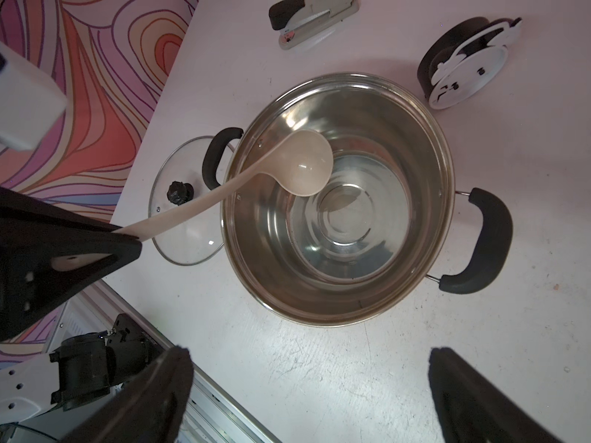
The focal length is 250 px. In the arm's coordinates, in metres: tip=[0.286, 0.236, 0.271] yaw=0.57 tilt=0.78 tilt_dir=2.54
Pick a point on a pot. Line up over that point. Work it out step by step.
Pot: at (330, 256)
Spot straight below the gripper: (371, 318)
Gap right in the picture ≈ -0.077 m
Gap up in the picture ≈ 0.069 m
Picture right, in the arm's axes = (cos(yaw), sin(yaw)) = (cos(0.57), sin(0.57)) = (0.842, 0.540)
Picture up, in the arm's axes = (-sin(yaw), cos(yaw)) = (-0.540, 0.842)
Move = gap right × picture right + gap up × picture up = -0.077 × (0.842, 0.540) + 0.069 × (-0.540, 0.842) = (-0.102, 0.017) m
Target = tip + move = (0.286, 0.236) + (-0.102, 0.017) = (0.184, 0.253) m
Distance to move = √((-0.102)² + 0.017²) = 0.103 m
Lined up to begin with (within 0.02 m)? 0.103 ≥ 0.02, so no
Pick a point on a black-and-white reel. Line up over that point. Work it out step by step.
Black-and-white reel: at (465, 57)
Spot straight below the gripper: (371, 318)
Gap right in the picture ≈ 0.106 m
Gap up in the picture ≈ 0.248 m
Picture right, in the arm's axes = (cos(yaw), sin(yaw)) = (cos(0.57), sin(0.57)) = (0.842, 0.540)
Picture up, in the arm's axes = (-sin(yaw), cos(yaw)) = (-0.540, 0.842)
Move = gap right × picture right + gap up × picture up = 0.106 × (0.842, 0.540) + 0.248 × (-0.540, 0.842) = (-0.045, 0.266) m
Target = tip + move = (0.286, 0.236) + (-0.045, 0.266) = (0.241, 0.502) m
Distance to move = √((-0.045)² + 0.266²) = 0.270 m
Lined up to begin with (within 0.02 m)? 0.270 ≥ 0.02, so no
